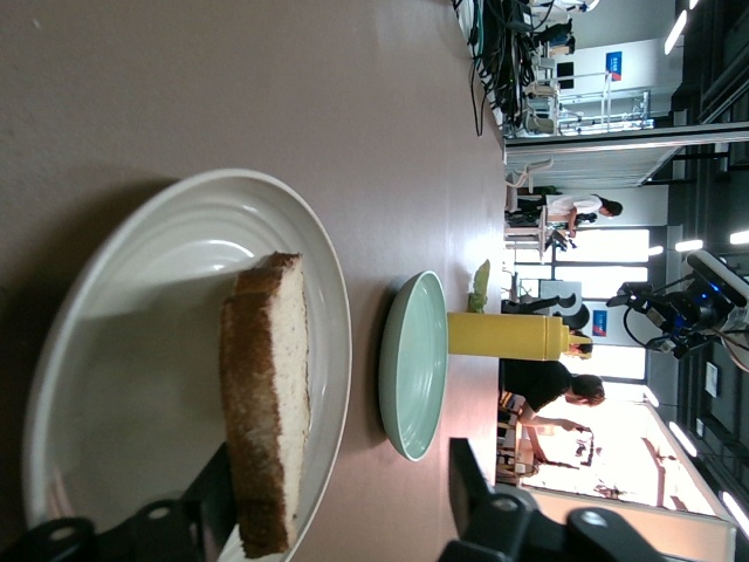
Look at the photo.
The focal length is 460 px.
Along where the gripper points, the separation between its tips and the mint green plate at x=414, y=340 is 351 mm.
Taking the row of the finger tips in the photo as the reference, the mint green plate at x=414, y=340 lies above it.
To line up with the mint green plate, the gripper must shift right.
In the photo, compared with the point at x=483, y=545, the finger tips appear higher.
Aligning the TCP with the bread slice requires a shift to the left.
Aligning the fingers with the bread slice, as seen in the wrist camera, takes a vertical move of 58 mm up.
